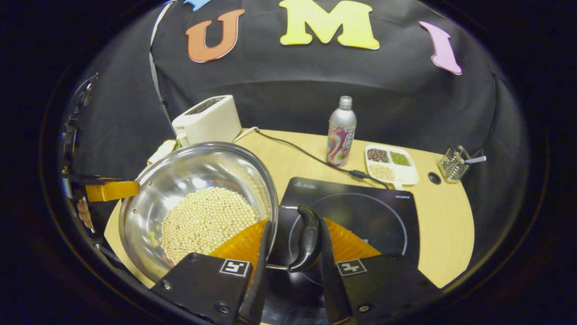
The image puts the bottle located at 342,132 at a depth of 0.335 m.
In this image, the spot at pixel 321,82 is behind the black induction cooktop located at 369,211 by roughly 0.269 m.
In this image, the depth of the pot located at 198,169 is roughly 0.254 m.
